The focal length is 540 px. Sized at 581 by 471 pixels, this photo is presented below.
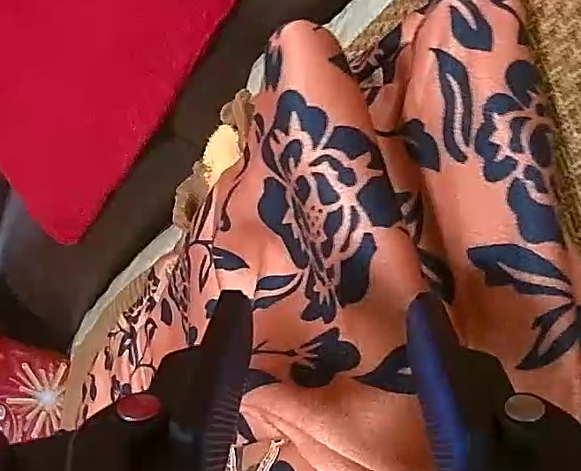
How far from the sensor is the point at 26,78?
20.42 inches

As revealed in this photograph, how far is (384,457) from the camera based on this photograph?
0.485 ft

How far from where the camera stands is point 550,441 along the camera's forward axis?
0.072 m

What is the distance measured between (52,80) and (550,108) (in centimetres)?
47.9

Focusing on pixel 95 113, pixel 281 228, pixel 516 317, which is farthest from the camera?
pixel 95 113

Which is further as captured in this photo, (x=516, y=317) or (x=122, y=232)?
(x=122, y=232)

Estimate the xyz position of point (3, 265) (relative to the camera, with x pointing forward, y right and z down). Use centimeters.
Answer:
(80.1, -46.6, 6.3)

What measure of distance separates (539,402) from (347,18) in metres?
0.322

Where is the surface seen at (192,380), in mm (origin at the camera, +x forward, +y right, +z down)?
(93, -17, 26)

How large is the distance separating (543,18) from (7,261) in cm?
81.9

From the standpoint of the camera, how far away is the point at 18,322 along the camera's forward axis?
0.849 metres

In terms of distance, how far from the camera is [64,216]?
641 mm

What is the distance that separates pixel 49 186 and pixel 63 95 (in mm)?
147

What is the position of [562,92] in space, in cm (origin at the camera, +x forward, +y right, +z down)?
(19.2, 10.8, -5.5)

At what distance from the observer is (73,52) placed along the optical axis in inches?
18.52

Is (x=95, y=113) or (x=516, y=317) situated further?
(x=95, y=113)

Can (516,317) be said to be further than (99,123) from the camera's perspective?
No

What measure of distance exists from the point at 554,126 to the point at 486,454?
15.5 cm

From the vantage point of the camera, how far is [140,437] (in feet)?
0.252

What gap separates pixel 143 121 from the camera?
49.2 cm

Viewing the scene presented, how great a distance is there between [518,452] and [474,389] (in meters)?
0.017

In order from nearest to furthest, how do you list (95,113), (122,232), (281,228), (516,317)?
(516,317), (281,228), (95,113), (122,232)

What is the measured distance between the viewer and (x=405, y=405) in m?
0.156
